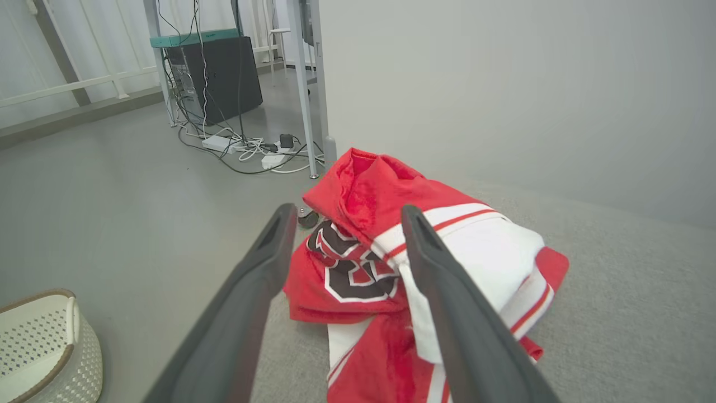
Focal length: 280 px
point (639, 319) range from camera:
20.8 cm
estimated depth of point (352, 97):
80.6 cm
farther target (point (613, 116), point (263, 289)):
Point (613, 116)
line length point (613, 116) to point (469, 71):
28.7 cm
farther of point (278, 265) and point (554, 111):
Point (554, 111)
est. distance point (639, 319) to point (263, 289):
29.5 cm
depth reading for point (469, 71):
60.1 cm
point (352, 97) distance from point (278, 265):
78.7 cm
